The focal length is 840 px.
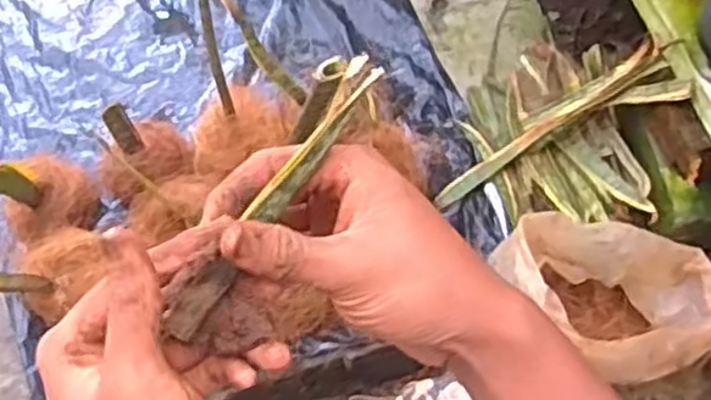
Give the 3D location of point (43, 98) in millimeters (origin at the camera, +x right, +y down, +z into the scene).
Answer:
(-388, -127, 1056)

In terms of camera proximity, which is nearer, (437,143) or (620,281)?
(620,281)

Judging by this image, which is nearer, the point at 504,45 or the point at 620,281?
the point at 620,281

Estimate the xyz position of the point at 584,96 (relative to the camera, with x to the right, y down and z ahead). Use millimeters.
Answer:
(258, -116, 947)

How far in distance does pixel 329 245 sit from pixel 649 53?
2.215ft

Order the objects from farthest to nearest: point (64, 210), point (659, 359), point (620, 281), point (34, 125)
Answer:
point (34, 125) → point (64, 210) → point (620, 281) → point (659, 359)

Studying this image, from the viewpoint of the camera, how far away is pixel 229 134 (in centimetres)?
91.4

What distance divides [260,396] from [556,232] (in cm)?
39.5

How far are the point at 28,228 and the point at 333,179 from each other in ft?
1.981

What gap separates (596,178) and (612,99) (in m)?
0.090

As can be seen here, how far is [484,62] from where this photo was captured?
41.52 inches

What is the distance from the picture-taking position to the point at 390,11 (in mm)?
1089

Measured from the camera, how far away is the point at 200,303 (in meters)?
0.355

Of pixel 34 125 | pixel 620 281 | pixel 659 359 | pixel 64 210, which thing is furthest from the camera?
pixel 34 125

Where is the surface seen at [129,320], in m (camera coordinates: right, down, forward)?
(-0.087, 0.046, 0.327)

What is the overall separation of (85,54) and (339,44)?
1.072 ft

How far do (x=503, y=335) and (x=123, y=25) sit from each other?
34.76 inches

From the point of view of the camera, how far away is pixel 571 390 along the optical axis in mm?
365

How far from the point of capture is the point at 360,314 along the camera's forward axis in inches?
14.12

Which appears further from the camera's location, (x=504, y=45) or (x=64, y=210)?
(x=504, y=45)

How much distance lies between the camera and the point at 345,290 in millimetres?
359

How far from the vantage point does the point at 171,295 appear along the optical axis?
349mm

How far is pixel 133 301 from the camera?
0.327 meters
